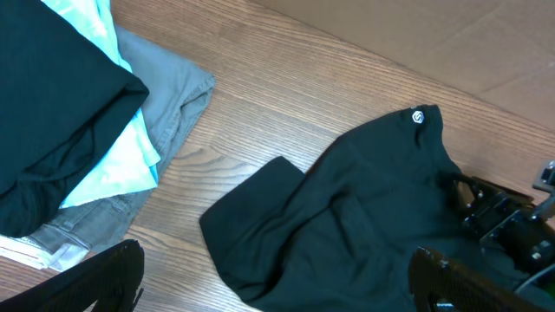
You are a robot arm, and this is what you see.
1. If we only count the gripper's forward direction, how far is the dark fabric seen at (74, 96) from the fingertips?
17.7 centimetres
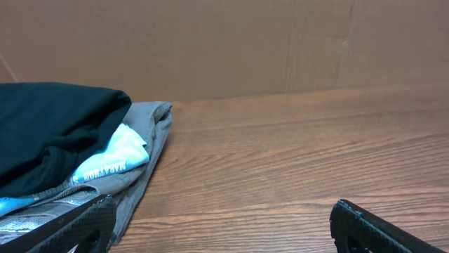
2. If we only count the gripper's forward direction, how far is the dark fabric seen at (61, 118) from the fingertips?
18.8 centimetres
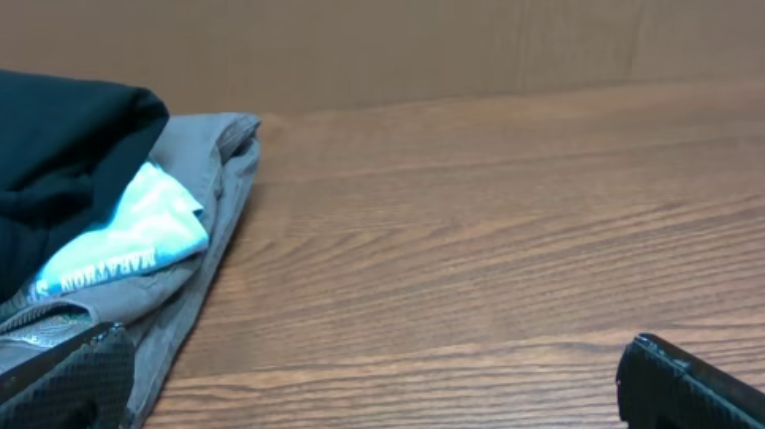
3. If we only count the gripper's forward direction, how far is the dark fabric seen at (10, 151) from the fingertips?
18.8 centimetres
